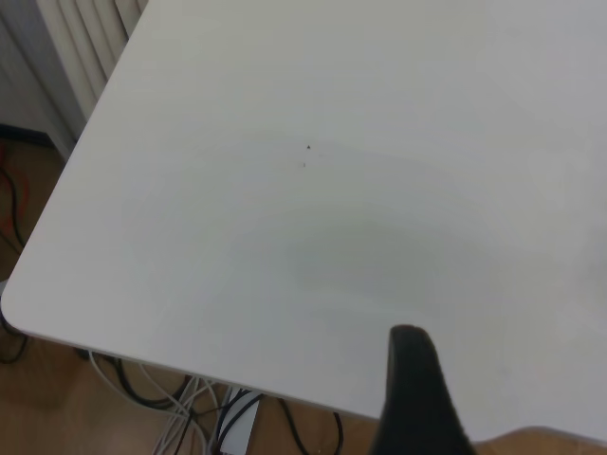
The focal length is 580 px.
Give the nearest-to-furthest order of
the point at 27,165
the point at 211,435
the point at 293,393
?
the point at 293,393
the point at 211,435
the point at 27,165

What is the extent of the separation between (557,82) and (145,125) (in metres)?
0.425

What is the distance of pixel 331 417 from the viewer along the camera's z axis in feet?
4.724

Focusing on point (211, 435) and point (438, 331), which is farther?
point (211, 435)

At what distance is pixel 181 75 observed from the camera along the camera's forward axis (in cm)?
62.0

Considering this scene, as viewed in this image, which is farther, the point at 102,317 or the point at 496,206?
the point at 496,206

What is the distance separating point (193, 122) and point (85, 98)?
0.429m

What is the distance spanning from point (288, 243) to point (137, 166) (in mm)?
171

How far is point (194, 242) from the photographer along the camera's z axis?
528 millimetres

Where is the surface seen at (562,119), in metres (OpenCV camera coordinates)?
(0.252, -0.115, 0.586)

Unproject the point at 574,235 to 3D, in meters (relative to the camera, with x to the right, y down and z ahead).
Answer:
(0.238, 0.001, 0.527)

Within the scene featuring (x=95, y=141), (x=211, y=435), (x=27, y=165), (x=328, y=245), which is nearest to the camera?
(x=328, y=245)

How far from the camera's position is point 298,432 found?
1.428 meters

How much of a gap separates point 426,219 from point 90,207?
12.32 inches

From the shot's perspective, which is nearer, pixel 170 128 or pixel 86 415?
pixel 170 128

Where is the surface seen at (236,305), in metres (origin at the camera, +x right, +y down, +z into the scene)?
(-0.063, 0.062, 0.500)

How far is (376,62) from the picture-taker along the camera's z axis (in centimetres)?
62.5

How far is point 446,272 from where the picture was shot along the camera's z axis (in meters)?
0.512

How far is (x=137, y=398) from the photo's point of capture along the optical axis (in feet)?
4.869

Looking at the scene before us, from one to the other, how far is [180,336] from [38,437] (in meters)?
1.179

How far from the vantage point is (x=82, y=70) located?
2.943 feet

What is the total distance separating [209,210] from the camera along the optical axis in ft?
1.783

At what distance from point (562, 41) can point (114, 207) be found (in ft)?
1.637
